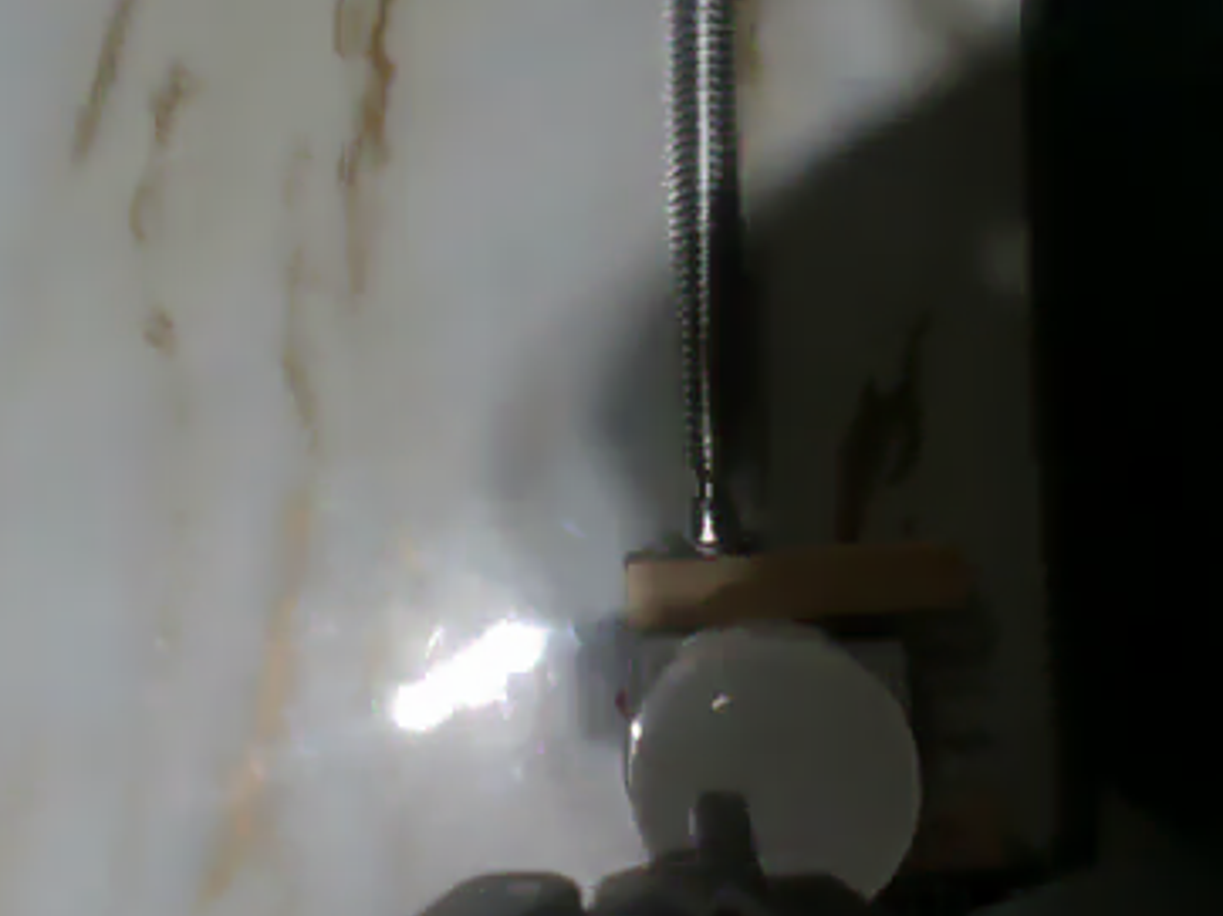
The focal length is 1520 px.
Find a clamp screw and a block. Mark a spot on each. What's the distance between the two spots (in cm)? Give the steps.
Clamp screw: pixel (711, 201), depth ≈ 35.4 cm
Block: pixel (795, 586), depth ≈ 32.9 cm
Offset in the image plane ≈ 8.9 cm
Depth offset = 35.4 − 32.9 = 2.5 cm
Straight-line distance = √(offset in the image plane² + depth offset²) = √(8.9² + 2.5²) = 9.2 cm
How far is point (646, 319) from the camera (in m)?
0.353
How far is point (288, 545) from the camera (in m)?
0.350
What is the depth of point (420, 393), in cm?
35.1
